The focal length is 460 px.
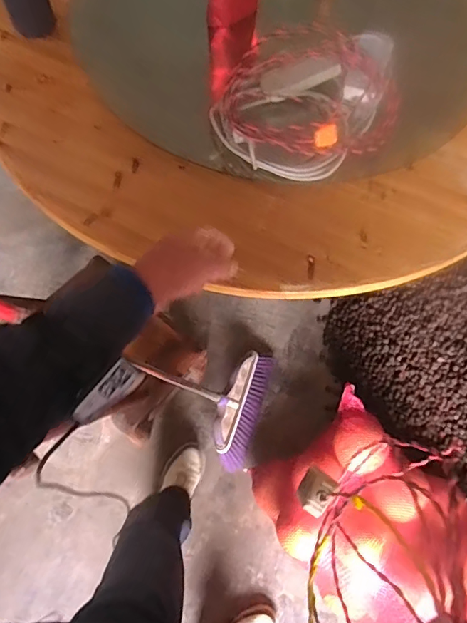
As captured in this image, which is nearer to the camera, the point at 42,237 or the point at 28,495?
the point at 28,495

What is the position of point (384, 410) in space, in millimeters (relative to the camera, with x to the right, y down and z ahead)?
(472, 310, 1419)

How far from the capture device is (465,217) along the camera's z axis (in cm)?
91.2

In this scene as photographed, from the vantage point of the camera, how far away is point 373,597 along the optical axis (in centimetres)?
109.4

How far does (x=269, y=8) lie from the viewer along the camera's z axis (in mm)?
1189

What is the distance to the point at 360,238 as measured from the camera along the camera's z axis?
2.870 feet

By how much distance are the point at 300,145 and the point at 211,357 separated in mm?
909

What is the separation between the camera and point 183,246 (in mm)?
487

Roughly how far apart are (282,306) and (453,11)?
0.93 meters

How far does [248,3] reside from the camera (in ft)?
3.48

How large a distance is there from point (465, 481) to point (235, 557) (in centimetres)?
70.4

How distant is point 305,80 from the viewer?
940 mm

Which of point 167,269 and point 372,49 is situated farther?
point 372,49

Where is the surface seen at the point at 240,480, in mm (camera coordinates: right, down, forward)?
(20, 503, 1359)

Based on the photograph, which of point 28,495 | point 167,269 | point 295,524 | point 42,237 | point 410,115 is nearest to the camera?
point 167,269

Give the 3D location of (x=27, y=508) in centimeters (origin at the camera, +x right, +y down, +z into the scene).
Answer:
(-60.6, 57.9, 133.9)

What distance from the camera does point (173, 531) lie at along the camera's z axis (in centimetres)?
90.1

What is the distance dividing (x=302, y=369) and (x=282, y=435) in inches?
8.99

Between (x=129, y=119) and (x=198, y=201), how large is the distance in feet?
2.51

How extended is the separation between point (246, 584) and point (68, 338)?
1162 millimetres

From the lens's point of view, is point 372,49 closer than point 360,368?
Yes

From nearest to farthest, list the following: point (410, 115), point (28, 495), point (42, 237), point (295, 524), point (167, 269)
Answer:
point (167, 269) → point (410, 115) → point (295, 524) → point (28, 495) → point (42, 237)

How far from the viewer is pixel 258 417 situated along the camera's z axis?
147.8cm
